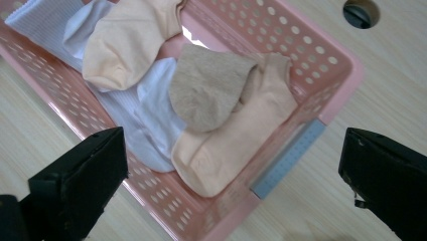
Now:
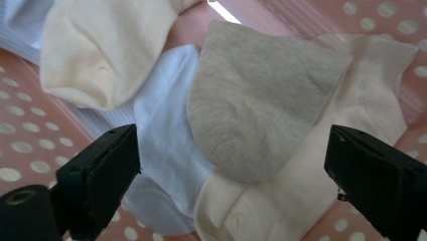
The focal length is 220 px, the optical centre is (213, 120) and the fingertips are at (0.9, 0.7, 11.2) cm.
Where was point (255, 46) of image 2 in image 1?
[207, 57]
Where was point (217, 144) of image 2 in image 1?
[185, 108]
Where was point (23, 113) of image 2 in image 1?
[68, 96]
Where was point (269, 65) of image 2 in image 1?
[214, 66]
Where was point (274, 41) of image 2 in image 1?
[217, 54]
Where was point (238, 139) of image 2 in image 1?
[197, 106]
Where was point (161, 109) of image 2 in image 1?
[153, 90]
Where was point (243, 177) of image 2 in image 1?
[200, 128]
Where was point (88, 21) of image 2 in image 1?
[113, 41]
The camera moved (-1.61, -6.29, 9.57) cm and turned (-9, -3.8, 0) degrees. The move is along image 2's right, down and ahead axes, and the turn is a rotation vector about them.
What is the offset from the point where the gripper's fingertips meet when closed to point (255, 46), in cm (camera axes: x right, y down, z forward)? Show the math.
Match in image 1: (207, 57)
Lens distortion: small
Without the rotation = (207, 57) rotated by (9, 3.8, 0) degrees = (222, 17)
Shift in x = 222 - 255 = -33 px
Pixels from centre = 222 - 213 = 9 px
Depth = (focal length * move right - pixels from centre * move ahead) / shift = (220 * (-1.61) - 9 * 9.57) / (-33) = (-354.2 - 86.13) / (-33) = -440.33 / (-33) = 13.3 cm
Right of the camera = (x - centre x) * depth / focal length = (255 - 213) * 13.3 / 220 = 2.5 cm
Down from the camera = (y - centre y) * depth / focal length = (46 - 120) * 13.3 / 220 = -4.5 cm
Offset = (right, down, depth) - fingertips = (2.5, -4.5, 13.3) - (0.9, 0.7, 11.2) = (1.6, -5.2, 2.1) cm
Would the fingertips close on that exact spot? no
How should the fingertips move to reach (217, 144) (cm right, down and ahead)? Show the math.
Match in image 1: (185, 108)
Lens distortion: small
Without the rotation = (185, 108) rotated by (9, 3.8, 0) degrees = (199, 73)
Shift in y = 73 - 144 = -71 px
Pixels from centre = 73 - 120 = -47 px
Depth = (focal length * move down - pixels from centre * move ahead) / shift = (220 * (-6.29) - (-47) * 9.57) / (-71) = (-1383.8 - (-449.79)) / (-71) = -934.01 / (-71) = 13.2 cm
Right of the camera = (x - centre x) * depth / focal length = (217 - 213) * 13.2 / 220 = 0.2 cm
Down from the camera = (y - centre y) * depth / focal length = (144 - 120) * 13.2 / 220 = 1.4 cm
Offset = (right, down, depth) - fingertips = (0.2, 1.4, 13.2) - (0.9, 0.7, 11.2) = (-0.7, 0.7, 2.0) cm
Would the fingertips close on that exact spot? no
